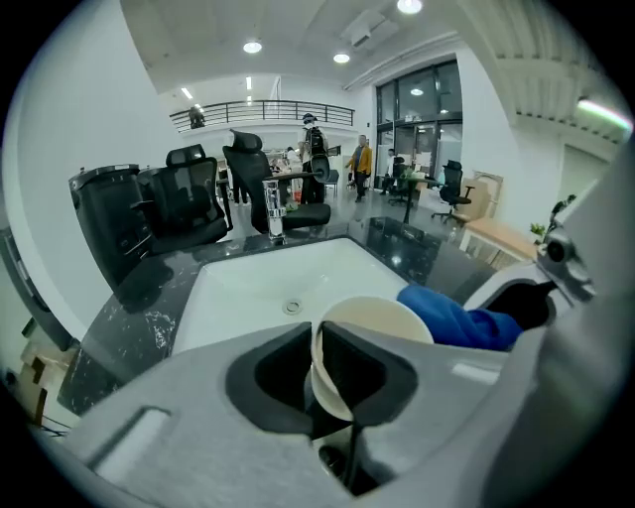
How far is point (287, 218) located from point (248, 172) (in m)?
0.437

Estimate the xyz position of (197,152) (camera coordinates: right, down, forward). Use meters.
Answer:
(-0.990, -0.811, 0.910)

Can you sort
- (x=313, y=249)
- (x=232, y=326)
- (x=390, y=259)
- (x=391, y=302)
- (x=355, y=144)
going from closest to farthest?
(x=391, y=302) < (x=232, y=326) < (x=390, y=259) < (x=313, y=249) < (x=355, y=144)

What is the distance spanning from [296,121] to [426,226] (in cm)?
534.5

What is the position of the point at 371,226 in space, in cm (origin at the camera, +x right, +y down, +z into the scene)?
(20.1, -8.7, 53.6)

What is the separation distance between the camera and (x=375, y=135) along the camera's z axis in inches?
184.13

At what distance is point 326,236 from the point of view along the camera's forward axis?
465 millimetres

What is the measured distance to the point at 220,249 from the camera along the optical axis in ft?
1.302

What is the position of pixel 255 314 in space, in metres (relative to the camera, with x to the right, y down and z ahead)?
(-0.104, 0.108, 0.230)

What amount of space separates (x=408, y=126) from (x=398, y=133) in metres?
0.457

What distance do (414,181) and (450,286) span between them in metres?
1.528

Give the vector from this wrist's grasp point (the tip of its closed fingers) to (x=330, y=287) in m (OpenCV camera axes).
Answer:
(0.019, 0.022, 0.186)

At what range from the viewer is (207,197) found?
1.036 metres

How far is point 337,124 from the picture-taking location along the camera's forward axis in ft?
15.900

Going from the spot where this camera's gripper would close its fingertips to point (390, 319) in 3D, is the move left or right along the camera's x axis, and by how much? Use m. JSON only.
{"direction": "right", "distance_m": 0.057}

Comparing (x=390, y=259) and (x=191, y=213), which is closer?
(x=390, y=259)

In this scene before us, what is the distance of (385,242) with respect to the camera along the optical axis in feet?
1.391

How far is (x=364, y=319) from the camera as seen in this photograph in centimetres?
12.2

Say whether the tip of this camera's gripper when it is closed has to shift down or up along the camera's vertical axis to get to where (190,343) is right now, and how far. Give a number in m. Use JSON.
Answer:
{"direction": "down", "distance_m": 0.084}

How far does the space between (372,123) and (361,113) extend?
745mm

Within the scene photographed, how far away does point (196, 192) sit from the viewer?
989 mm

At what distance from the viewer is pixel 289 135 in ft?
15.054

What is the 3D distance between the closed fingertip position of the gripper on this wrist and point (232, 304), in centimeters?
21.8

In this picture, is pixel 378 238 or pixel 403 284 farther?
pixel 378 238

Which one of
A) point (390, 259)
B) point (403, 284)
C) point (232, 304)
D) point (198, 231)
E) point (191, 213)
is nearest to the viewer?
point (232, 304)

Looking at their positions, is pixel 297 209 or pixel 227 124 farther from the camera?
pixel 227 124

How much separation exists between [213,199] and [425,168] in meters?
5.423
